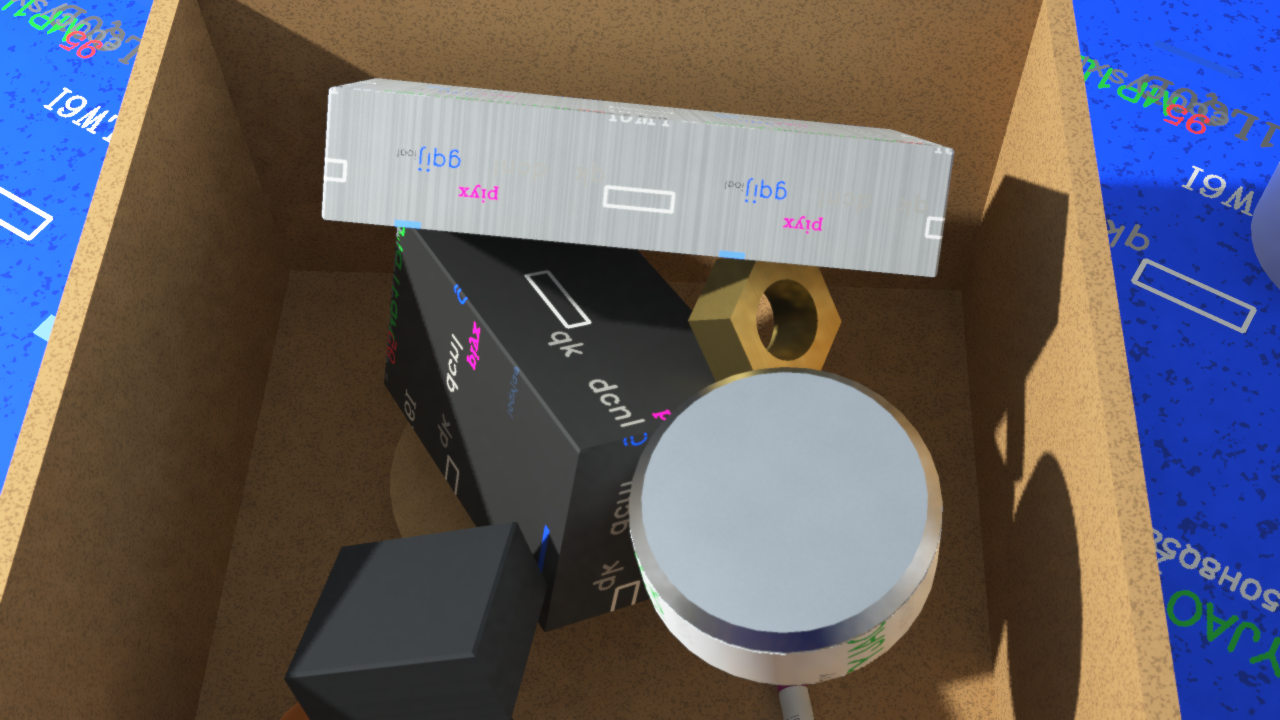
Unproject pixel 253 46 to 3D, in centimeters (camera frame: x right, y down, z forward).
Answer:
(-13.6, -11.0, 53.4)

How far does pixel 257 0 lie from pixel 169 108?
0.051 metres

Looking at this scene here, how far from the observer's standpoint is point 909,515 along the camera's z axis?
40.3cm

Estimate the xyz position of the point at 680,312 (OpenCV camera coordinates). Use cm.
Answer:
(1.3, -1.5, 49.4)

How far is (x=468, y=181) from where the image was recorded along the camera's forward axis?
431 millimetres

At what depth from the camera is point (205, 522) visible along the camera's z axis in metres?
0.544

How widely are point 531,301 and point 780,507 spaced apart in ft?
0.393

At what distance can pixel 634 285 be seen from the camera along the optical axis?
1.645ft

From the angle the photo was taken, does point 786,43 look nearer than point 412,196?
No

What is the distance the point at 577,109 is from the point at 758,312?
21.0cm

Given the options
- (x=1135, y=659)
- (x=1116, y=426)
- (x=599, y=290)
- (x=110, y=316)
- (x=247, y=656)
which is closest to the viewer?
(x=1135, y=659)

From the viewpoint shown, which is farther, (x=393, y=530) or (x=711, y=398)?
(x=393, y=530)

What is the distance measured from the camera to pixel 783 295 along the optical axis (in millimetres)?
473

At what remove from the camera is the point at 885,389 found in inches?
24.03

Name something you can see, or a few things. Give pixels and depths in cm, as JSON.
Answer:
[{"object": "block", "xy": [422, 629], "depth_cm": 42.6}]

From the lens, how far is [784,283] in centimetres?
46.5

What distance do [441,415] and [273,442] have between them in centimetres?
11.5

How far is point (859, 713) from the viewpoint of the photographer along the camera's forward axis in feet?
1.763
